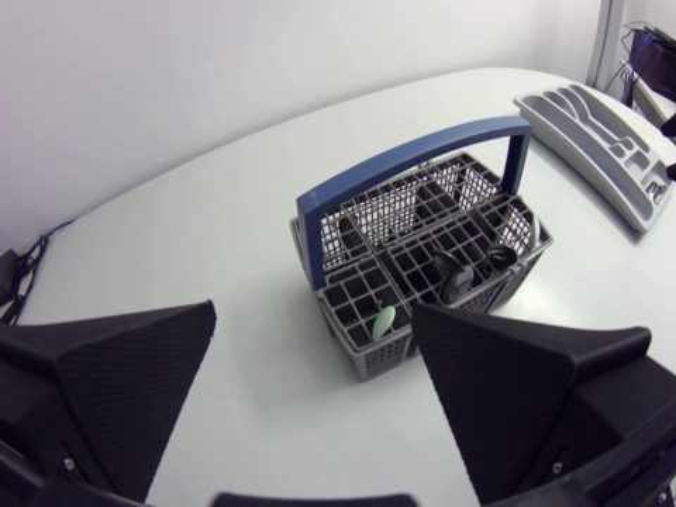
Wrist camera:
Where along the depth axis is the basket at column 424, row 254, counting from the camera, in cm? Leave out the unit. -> 26.8
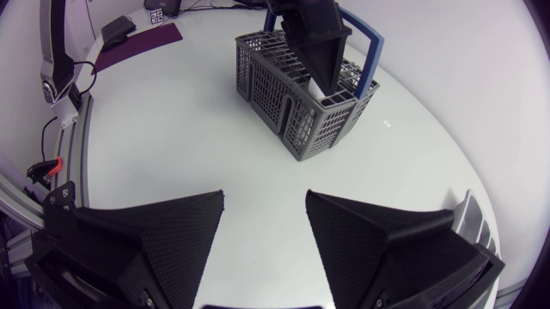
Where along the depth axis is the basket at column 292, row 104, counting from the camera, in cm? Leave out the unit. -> 25.5
